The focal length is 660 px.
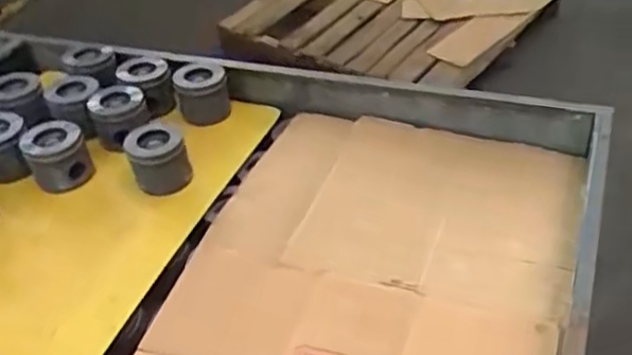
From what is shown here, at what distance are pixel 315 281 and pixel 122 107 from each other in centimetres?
44.7

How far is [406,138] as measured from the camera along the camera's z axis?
107.6cm

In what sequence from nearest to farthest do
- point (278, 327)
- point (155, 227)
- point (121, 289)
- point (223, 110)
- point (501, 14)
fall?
point (278, 327)
point (121, 289)
point (155, 227)
point (223, 110)
point (501, 14)

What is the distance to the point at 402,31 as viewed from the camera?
7.595 feet

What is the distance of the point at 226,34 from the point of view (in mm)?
2481

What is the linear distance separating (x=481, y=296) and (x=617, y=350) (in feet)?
2.949

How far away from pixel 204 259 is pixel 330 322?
0.701 feet

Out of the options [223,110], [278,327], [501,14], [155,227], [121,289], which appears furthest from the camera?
[501,14]

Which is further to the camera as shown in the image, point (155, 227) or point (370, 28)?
point (370, 28)

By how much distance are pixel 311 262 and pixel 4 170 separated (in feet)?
1.655

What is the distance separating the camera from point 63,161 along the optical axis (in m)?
1.034

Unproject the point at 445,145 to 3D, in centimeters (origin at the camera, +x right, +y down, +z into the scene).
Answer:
(21.2, -5.2, 106.7)

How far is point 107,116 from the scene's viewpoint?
1.070m

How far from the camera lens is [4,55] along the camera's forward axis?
4.337 ft

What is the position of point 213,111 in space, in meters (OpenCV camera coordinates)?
(-0.171, -0.110, 1.153)

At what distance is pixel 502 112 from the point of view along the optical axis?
1.015 metres

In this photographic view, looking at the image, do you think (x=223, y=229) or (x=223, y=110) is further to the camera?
(x=223, y=110)

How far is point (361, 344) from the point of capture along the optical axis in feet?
2.510

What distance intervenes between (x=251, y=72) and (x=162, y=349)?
525 millimetres

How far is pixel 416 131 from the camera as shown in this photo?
3.520ft

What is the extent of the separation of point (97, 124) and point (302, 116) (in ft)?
1.050

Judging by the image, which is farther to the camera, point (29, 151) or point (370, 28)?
point (370, 28)

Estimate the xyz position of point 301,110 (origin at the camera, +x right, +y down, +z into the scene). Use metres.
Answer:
(-0.023, -0.116, 1.172)
